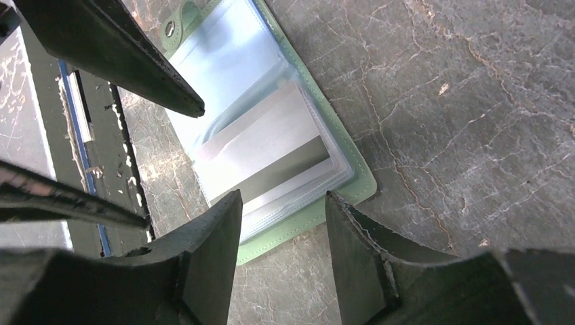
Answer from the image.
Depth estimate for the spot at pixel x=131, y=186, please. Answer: 24.6 cm.
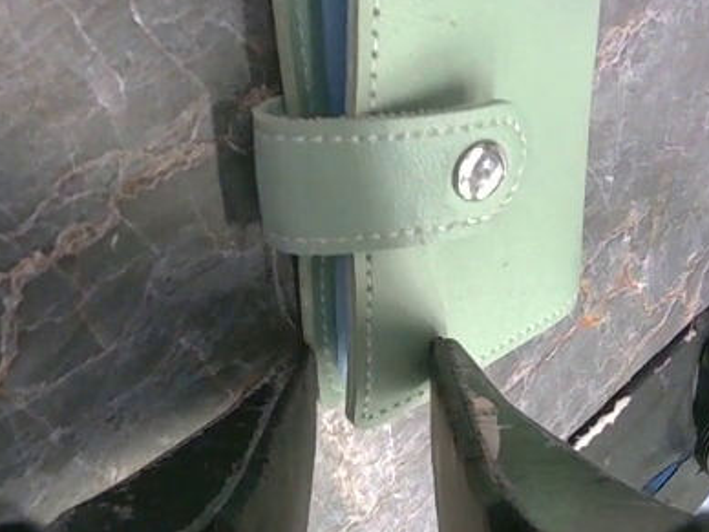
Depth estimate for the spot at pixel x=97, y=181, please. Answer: 11.3 cm.
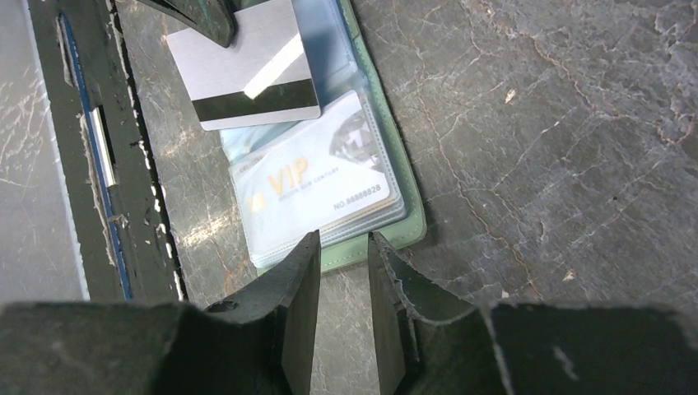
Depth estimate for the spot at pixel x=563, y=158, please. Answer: 13.2 cm.
